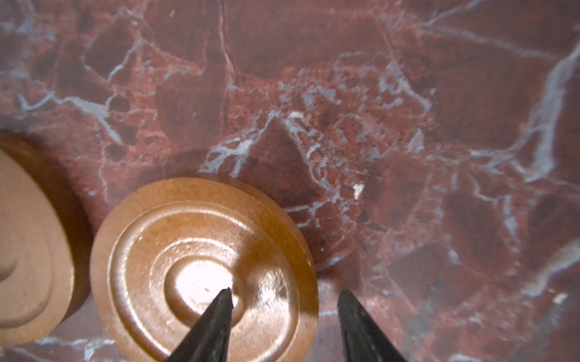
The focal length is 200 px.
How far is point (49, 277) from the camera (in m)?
0.103
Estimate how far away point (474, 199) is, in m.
0.086
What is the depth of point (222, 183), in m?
0.084
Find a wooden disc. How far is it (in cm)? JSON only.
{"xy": [194, 236], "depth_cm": 9.1}
